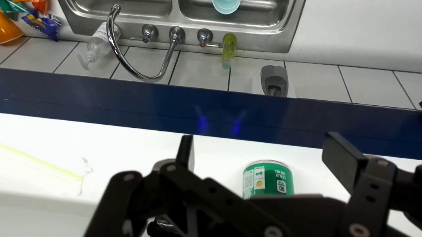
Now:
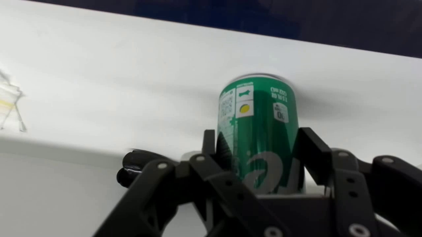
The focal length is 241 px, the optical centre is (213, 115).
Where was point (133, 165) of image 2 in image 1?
[164, 220]
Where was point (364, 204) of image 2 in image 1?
on the gripper
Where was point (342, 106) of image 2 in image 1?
[314, 176]
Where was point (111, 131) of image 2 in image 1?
hidden
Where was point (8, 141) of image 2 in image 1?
[61, 202]
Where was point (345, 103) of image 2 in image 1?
[315, 174]
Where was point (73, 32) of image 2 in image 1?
[143, 139]
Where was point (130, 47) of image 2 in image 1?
[177, 146]
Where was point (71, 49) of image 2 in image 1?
[138, 147]
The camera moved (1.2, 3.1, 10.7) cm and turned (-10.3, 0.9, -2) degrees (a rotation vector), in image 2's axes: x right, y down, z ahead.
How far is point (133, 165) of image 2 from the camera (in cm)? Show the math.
In image 1: (164, 220)
Lens distortion: small
With the camera's turn undone = (164, 220) rotated by (10.3, -0.9, 2) degrees = (160, 170)
Shift in x = 160 - 133 = 27 px
Pixels from centre = 160 - 213 = -53 px
Depth = (focal length * move right - pixels from centre * move ahead) / shift = (241 * 1.2 - (-53) * 10.7) / 27 = (289.2 - (-567.1)) / 27 = 856.3 / 27 = 31.7 cm
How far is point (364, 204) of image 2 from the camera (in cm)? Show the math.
In image 1: it moves with the camera, so can't triangulate
Depth ~ 8.0 cm
